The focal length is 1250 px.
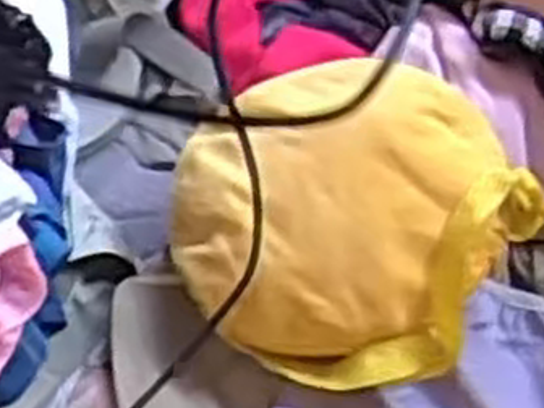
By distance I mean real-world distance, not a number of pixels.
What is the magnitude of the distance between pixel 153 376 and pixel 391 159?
0.177 m

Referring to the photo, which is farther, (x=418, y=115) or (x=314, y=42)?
(x=314, y=42)

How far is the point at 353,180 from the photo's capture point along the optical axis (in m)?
0.653

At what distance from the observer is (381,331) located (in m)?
0.662

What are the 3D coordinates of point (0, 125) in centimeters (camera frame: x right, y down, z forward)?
(-15.6, -4.5, 72.7)

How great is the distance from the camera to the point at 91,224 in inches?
29.89

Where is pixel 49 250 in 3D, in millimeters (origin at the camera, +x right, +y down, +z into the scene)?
(-118, 24, 667)

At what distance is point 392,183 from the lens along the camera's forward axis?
65.0 centimetres

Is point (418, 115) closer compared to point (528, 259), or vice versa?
point (418, 115)

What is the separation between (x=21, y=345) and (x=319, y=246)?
0.524 ft

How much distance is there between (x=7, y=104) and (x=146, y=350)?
163mm

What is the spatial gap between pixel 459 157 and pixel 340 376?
0.435 feet

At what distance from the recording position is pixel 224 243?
2.210 feet

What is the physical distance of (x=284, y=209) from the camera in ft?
2.169

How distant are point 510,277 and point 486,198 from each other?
0.109 meters

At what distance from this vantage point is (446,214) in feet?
2.138

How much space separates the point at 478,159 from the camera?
668 millimetres

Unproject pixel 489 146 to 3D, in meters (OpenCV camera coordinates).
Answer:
(0.120, -0.032, 0.683)

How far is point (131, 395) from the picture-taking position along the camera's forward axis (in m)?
0.683

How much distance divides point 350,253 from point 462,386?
10.8cm
